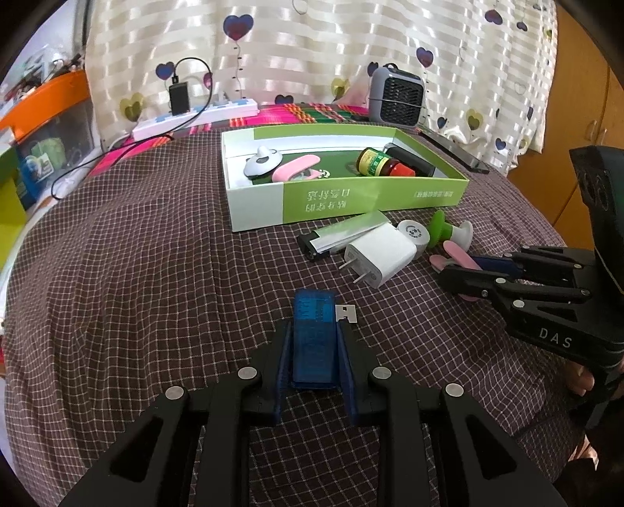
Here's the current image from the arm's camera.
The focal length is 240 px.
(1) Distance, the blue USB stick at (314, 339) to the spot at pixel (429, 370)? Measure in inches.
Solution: around 2.7in
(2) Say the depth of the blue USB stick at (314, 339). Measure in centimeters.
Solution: around 11.0cm
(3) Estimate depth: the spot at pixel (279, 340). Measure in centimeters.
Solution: around 9.8cm
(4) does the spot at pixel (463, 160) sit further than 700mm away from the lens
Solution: nope
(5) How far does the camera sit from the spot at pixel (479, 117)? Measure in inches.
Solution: around 21.0in
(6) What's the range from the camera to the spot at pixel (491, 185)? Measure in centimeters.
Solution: around 30.5cm
